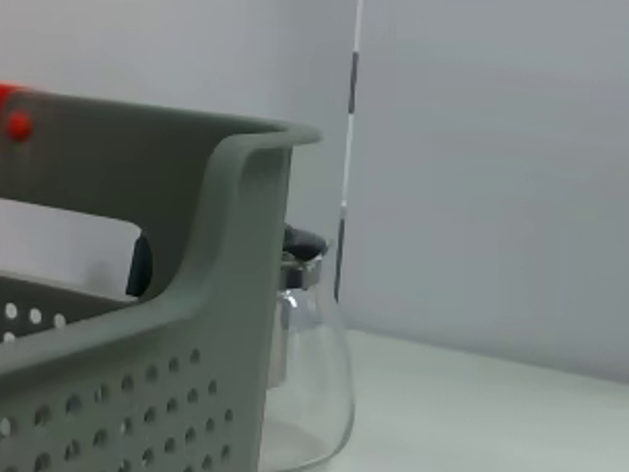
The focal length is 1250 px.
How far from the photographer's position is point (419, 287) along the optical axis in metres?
0.934

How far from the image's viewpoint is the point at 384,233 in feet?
3.081

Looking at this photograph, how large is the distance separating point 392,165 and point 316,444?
0.323 meters

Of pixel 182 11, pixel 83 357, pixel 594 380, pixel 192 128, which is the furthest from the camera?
pixel 594 380

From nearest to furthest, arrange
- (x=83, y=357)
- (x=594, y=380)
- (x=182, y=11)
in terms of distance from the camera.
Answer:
(x=83, y=357) < (x=182, y=11) < (x=594, y=380)

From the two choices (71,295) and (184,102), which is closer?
(71,295)

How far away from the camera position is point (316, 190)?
921 millimetres

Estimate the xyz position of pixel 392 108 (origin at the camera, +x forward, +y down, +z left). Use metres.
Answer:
(0.923, -0.093, -0.057)

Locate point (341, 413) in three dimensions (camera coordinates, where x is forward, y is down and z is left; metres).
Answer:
(0.677, 0.096, -0.014)

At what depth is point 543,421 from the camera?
2.470 ft

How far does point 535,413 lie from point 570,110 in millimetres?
226

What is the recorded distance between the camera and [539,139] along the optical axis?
885mm

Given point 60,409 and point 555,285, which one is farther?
point 555,285

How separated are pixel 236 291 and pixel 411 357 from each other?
57.9 centimetres

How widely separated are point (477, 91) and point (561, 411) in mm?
247

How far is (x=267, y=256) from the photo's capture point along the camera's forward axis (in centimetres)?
33.4

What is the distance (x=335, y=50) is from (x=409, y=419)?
29.8 cm

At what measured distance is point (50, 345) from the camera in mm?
242

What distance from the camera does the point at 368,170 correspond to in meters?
0.937

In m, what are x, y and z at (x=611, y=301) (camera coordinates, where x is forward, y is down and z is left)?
(0.880, 0.046, -0.209)

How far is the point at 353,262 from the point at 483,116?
14.9 cm

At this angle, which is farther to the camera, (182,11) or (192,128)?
(182,11)

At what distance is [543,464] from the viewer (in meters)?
0.673
